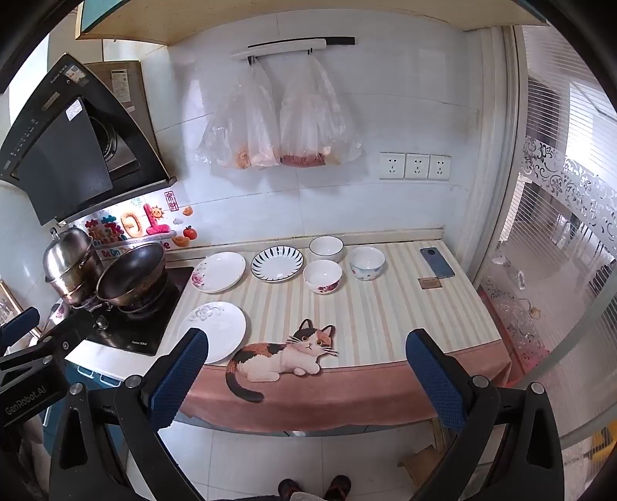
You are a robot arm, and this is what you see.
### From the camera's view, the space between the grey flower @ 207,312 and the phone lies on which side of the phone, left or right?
left

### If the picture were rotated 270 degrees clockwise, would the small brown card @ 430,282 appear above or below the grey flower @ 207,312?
above

